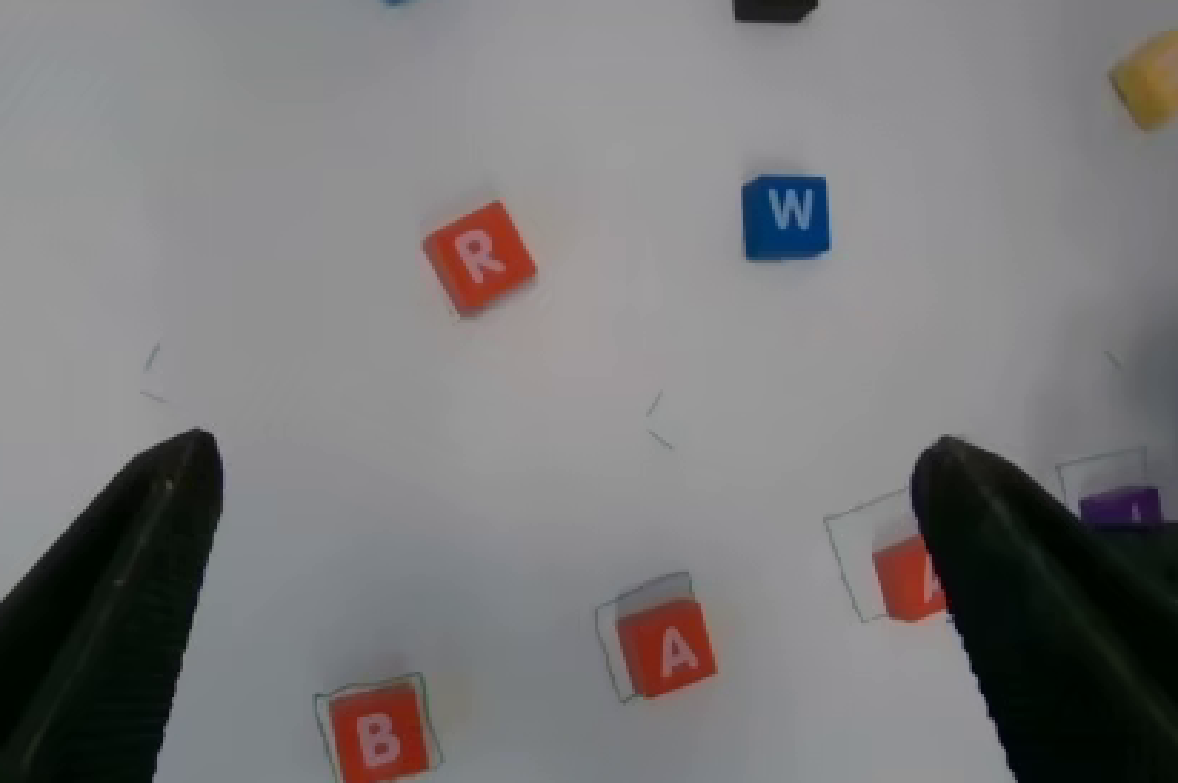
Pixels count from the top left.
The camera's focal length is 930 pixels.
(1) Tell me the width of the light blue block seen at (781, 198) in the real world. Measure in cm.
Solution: 3.3
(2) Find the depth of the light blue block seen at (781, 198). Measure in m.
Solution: 0.357
